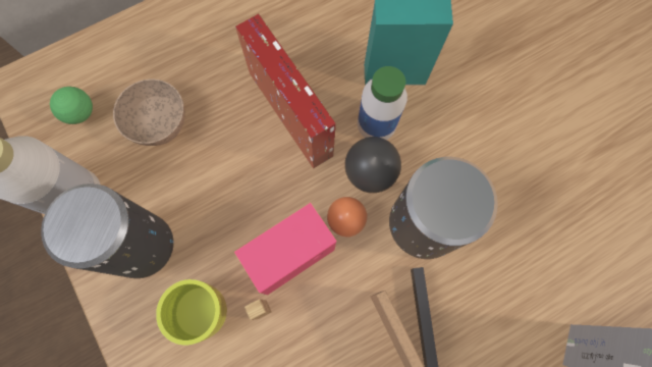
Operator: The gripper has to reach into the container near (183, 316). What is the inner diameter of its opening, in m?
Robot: 0.05 m
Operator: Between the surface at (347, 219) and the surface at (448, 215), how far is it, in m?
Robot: 0.10 m
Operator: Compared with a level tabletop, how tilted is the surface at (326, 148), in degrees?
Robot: 90°
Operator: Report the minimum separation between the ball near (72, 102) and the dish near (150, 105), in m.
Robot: 0.03 m
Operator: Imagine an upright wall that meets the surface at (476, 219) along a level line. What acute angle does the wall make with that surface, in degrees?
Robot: 90°
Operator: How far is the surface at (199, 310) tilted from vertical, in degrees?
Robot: 90°
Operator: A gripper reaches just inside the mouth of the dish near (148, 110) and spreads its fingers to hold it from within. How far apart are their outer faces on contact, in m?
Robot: 0.07 m
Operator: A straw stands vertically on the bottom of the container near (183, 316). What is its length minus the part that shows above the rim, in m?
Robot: 0.04 m
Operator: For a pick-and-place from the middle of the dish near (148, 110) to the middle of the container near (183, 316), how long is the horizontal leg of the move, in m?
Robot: 0.21 m
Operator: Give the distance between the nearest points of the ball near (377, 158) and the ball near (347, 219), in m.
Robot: 0.01 m
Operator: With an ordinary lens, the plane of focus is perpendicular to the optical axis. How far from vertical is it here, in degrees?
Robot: 75°
